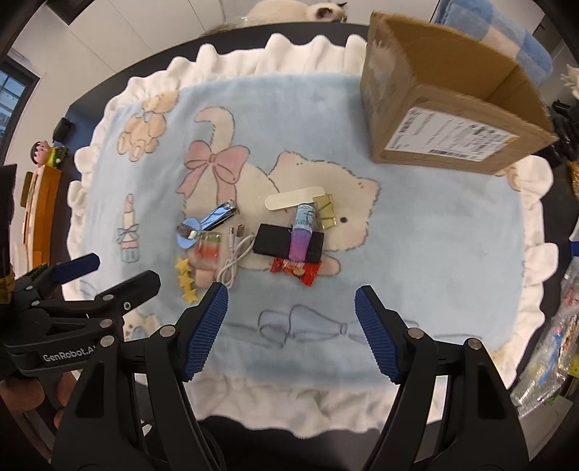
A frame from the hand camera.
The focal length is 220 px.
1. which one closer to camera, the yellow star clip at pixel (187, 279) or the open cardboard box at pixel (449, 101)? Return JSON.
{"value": "open cardboard box"}
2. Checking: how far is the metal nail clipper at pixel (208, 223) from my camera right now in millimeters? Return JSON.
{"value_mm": 240}
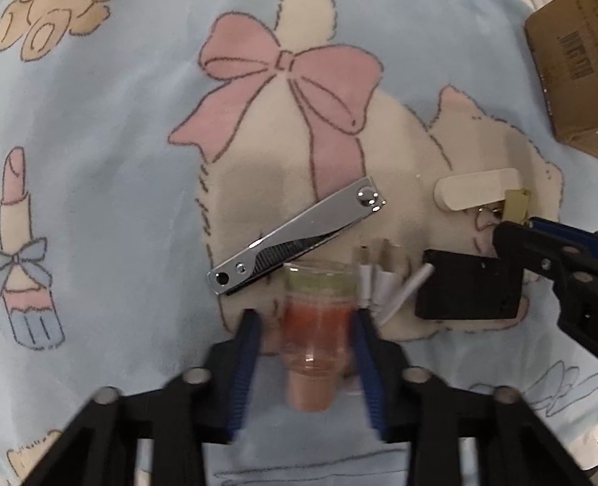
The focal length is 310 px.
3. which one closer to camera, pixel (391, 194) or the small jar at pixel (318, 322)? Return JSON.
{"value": "small jar at pixel (318, 322)"}
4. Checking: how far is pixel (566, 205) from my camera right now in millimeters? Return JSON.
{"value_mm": 156}
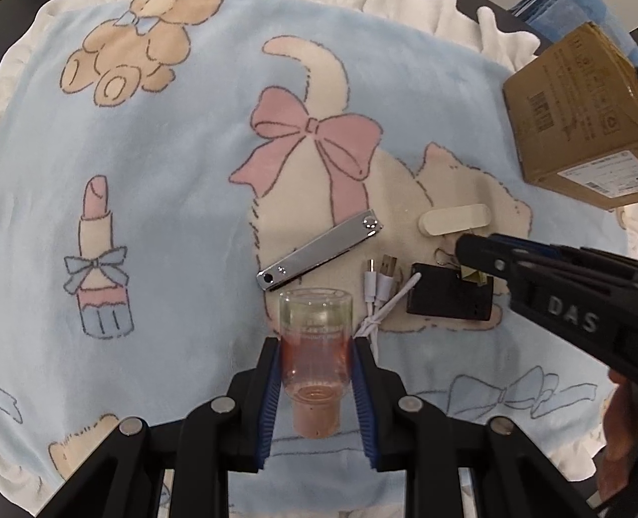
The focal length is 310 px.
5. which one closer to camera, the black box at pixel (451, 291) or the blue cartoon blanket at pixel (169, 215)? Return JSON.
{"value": "blue cartoon blanket"}
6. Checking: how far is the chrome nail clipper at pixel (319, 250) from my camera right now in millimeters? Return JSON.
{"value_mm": 178}
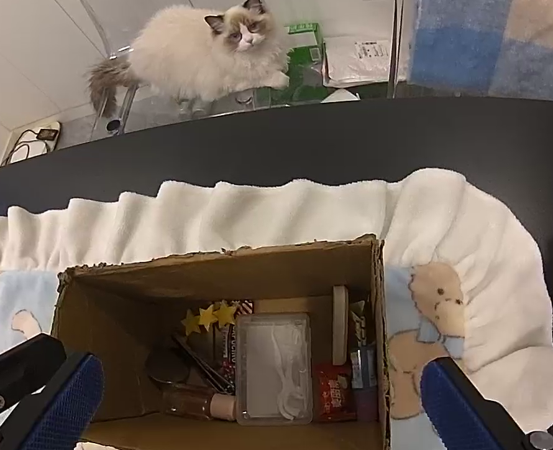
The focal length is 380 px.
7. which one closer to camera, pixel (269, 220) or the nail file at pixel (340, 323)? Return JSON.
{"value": "nail file at pixel (340, 323)"}
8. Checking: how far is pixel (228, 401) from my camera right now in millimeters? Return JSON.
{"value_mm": 272}
